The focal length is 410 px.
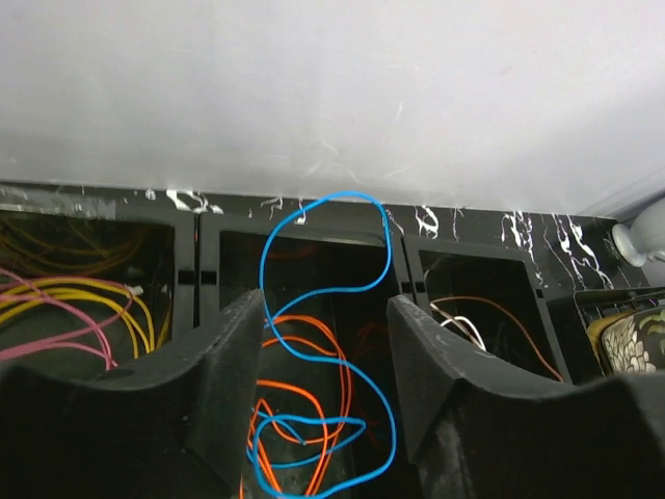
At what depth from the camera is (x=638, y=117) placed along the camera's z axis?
12.65 inches

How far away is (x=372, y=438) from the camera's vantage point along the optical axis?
0.803 ft

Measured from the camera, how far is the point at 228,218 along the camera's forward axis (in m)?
0.197

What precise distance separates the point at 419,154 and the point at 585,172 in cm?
21.1

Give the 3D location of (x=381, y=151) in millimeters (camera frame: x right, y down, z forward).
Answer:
(34, -72, 288)

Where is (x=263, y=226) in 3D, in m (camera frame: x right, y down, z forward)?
(-0.036, -0.014, 0.206)

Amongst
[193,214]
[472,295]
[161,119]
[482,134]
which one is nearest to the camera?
[193,214]

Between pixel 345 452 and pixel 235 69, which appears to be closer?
pixel 235 69

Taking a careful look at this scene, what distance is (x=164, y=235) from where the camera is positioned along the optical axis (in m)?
0.190

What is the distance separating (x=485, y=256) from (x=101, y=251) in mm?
235

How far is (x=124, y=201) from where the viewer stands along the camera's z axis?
25.8 cm

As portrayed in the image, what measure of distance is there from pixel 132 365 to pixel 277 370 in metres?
0.183

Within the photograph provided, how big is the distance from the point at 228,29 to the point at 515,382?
175mm

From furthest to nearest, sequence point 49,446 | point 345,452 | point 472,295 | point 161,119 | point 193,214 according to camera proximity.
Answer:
point 472,295
point 345,452
point 161,119
point 193,214
point 49,446

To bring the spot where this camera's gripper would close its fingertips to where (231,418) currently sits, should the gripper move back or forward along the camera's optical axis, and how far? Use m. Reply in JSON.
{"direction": "back", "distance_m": 0.046}

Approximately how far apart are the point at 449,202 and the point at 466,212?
0.107 ft

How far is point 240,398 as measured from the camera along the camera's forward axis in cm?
11.3

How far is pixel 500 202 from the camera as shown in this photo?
42.7 centimetres

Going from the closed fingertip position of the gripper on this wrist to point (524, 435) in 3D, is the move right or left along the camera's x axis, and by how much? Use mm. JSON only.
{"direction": "right", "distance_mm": 26}

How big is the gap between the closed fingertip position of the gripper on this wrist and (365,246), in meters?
0.090

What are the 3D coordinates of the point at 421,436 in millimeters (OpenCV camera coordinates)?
(21, 45, 98)

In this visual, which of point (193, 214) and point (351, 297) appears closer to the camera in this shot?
point (193, 214)

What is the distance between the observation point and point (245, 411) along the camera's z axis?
12.0cm

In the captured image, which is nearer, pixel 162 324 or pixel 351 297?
pixel 162 324

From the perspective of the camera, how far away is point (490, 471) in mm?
61

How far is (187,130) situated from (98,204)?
0.244 ft

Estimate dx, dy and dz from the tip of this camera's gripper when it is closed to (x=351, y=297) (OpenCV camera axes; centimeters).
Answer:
(1.4, 1.0, 12.3)
